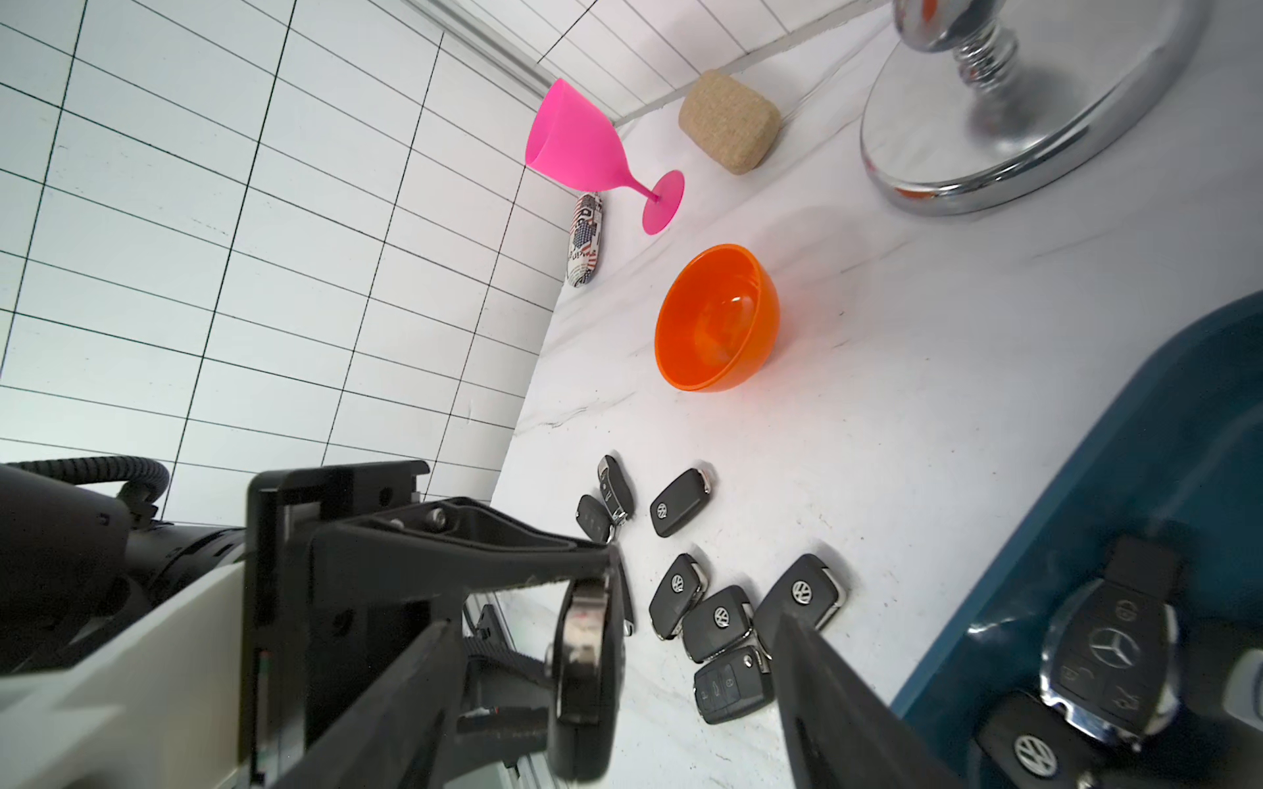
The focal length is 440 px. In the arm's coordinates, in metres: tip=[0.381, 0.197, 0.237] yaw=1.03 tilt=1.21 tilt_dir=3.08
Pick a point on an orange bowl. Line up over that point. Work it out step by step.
Orange bowl: pixel (718, 318)
Going straight down, the gripper lands at: (915, 656)
Gap right in the image: about -0.098 m
Gap up in the image: about 0.240 m
Image right, in the arm's axes = (cos(yaw), sin(yaw)) = (cos(1.03), sin(1.03)) = (0.515, 0.857)
Image up, in the arm's axes = (-sin(yaw), cos(yaw)) = (-0.857, 0.515)
Move = gap right * image right + gap up * image up = -0.098 * (0.515, 0.857) + 0.240 * (-0.857, 0.515) = (-0.256, 0.040) m
Target = tip + move = (0.381, 0.197) + (-0.256, 0.040) = (0.125, 0.237) m
Length of the move = sqrt((-0.256)^2 + 0.040^2) = 0.259 m
Lined up before moving (within 0.02 m)? 0.259 >= 0.02, so no
